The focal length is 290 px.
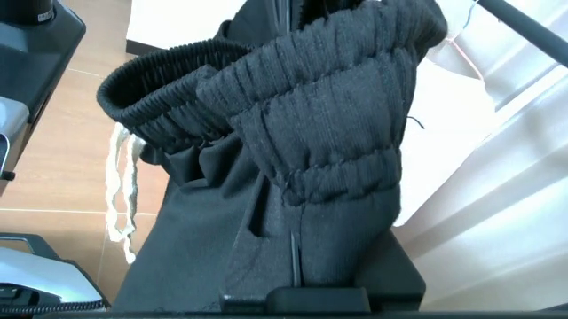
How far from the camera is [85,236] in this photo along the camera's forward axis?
1.036m

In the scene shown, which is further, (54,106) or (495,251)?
(54,106)

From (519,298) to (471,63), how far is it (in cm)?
55.8

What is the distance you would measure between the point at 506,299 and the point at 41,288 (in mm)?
1096

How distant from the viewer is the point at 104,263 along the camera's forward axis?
101.2cm

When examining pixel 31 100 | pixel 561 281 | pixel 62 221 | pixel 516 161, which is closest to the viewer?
pixel 31 100

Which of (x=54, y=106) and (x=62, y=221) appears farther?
(x=54, y=106)

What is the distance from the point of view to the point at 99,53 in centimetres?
159.6

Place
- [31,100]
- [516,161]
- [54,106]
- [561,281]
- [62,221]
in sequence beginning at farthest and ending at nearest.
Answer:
[54,106] → [62,221] → [516,161] → [561,281] → [31,100]

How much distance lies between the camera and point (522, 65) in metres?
0.651

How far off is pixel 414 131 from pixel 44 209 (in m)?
1.239

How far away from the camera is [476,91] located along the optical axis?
1.873ft

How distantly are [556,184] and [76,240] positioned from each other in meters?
1.374

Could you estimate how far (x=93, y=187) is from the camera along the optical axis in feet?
3.776

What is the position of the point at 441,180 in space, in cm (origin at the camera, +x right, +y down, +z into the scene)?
(39.4, 5.6, 69.6)

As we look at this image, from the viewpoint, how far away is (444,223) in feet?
2.585

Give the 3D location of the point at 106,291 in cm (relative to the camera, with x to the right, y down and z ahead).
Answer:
(-58.9, 45.8, 96.4)

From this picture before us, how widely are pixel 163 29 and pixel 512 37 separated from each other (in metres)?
1.600

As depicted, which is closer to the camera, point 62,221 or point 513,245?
point 513,245

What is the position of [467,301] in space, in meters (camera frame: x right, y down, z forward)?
(0.465, 0.360, 0.702)

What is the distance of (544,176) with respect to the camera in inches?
23.00

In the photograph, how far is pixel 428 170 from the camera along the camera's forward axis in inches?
27.64

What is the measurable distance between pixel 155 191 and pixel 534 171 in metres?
1.280
